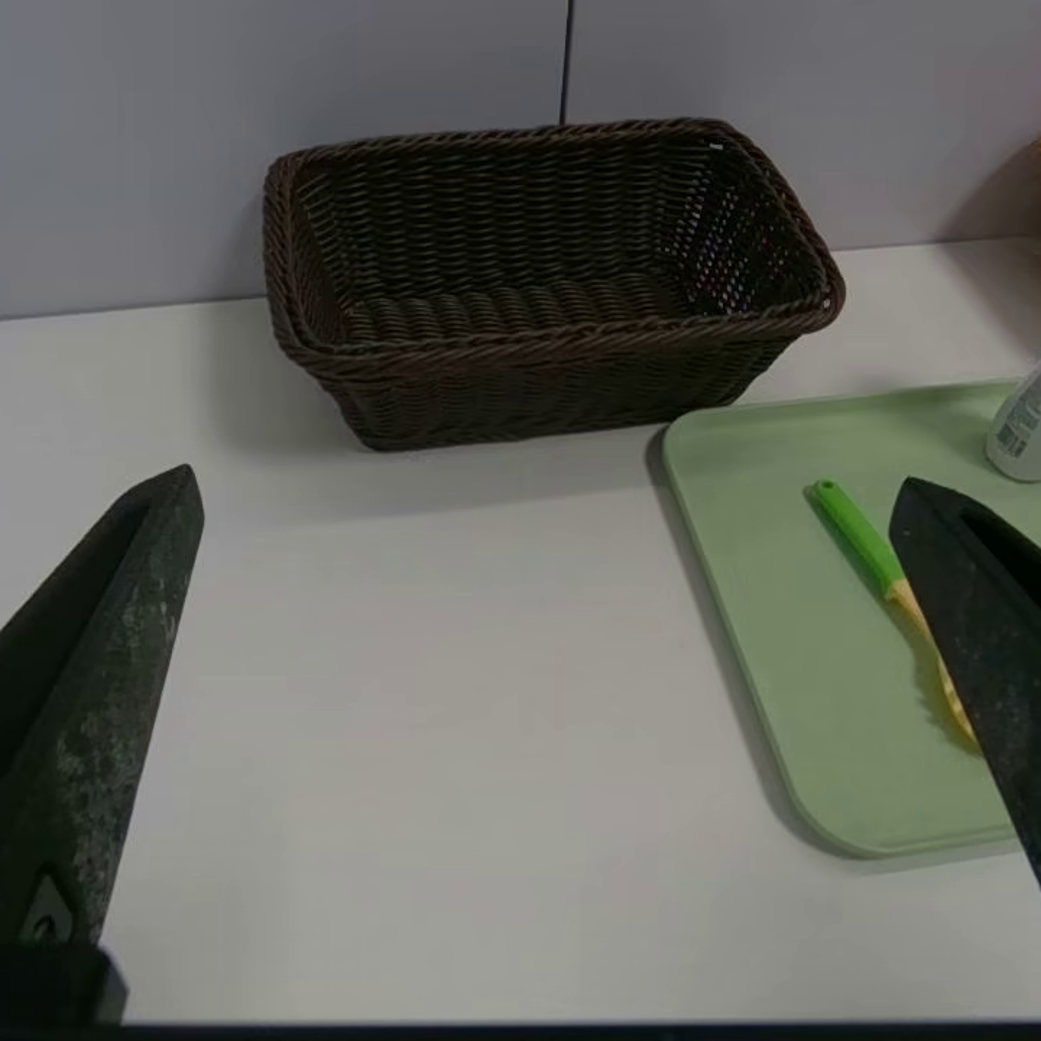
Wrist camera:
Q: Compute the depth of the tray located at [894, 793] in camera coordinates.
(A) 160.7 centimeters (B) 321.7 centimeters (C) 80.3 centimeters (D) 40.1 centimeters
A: D
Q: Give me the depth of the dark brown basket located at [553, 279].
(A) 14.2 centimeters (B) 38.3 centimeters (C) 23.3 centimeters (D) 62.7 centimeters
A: D
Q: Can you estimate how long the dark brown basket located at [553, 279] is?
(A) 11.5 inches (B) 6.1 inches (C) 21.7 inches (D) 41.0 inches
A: A
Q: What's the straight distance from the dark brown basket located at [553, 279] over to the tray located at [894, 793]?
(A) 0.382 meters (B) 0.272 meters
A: A
